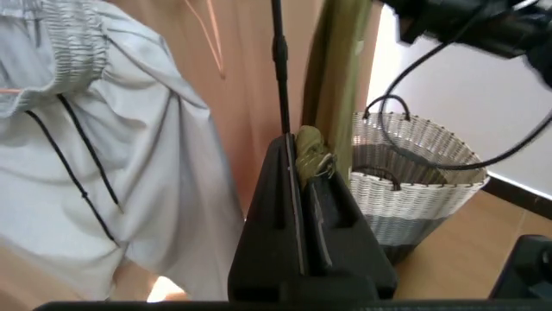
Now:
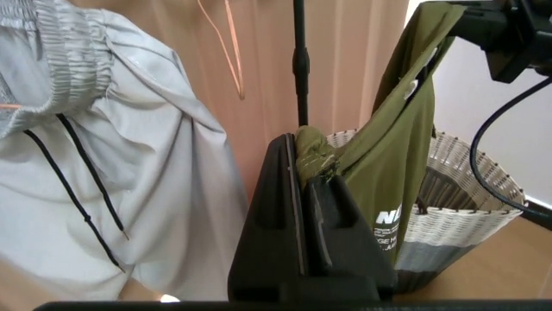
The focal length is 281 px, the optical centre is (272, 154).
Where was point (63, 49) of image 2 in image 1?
[65, 34]
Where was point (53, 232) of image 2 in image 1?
[49, 213]
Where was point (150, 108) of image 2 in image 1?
[142, 87]
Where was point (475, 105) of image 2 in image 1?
[447, 91]
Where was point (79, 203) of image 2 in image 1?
[77, 180]
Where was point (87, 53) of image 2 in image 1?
[85, 38]
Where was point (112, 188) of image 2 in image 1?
[107, 166]
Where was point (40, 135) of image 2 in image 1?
[40, 116]
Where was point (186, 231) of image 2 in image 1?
[177, 205]
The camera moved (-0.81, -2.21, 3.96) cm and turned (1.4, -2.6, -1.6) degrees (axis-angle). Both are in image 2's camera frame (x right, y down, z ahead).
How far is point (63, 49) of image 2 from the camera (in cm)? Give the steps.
Match in image 1: (65, 34)
Lens distortion: small
With the camera's turn undone = (65, 34) rotated by (-1.4, 2.6, 1.6) degrees = (89, 40)
Parallax in x = 89 − 63 = 26 px
Pixels from centre = 89 − 272 = -183 px
Depth = (focal length × move right − pixels from centre × move ahead) ÷ parallax = (281 × (-0.81) − (-183) × 3.96) ÷ 26 = (-227.61 − (-724.68)) ÷ 26 = 497.07 ÷ 26 = 19.1 cm
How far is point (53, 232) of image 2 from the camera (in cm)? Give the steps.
Match in image 1: (49, 213)
Lens distortion: small
With the camera's turn undone = (49, 213) rotated by (-1.4, 2.6, 1.6) degrees = (66, 212)
Parallax in y = 212 − 232 = -20 px
Pixels from centre = 212 − 154 = 58 px
Depth = (focal length × move down − pixels from centre × move ahead) ÷ parallax = (281 × (-2.21) − 58 × 3.96) ÷ (-20) = (-621.01 − 229.68) ÷ (-20) = -850.69 ÷ (-20) = 42.5 cm
